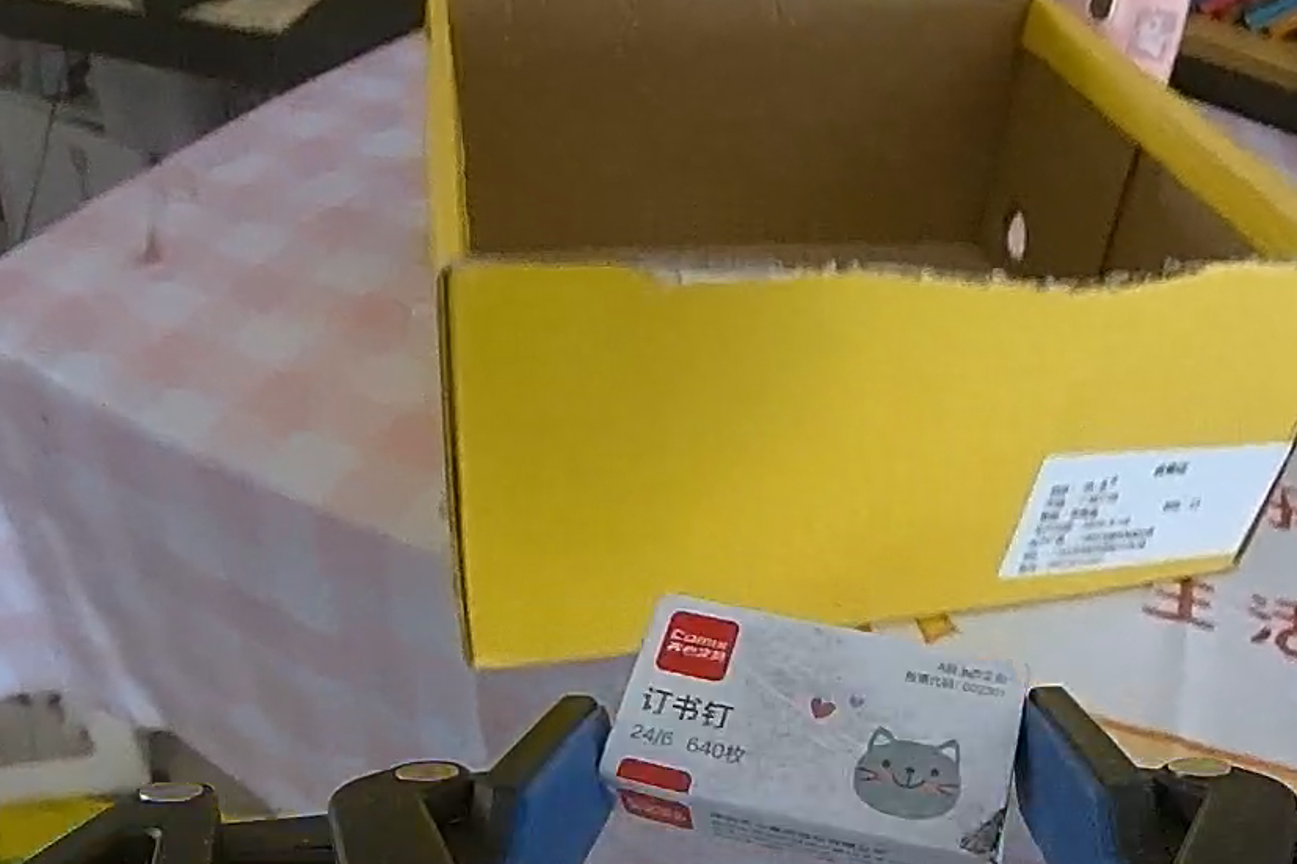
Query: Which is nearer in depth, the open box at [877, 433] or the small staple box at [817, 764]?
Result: It's the small staple box.
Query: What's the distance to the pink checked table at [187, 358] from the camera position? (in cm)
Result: 35.8 centimetres or so.
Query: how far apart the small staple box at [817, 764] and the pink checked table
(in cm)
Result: Looks like 31.6 centimetres.
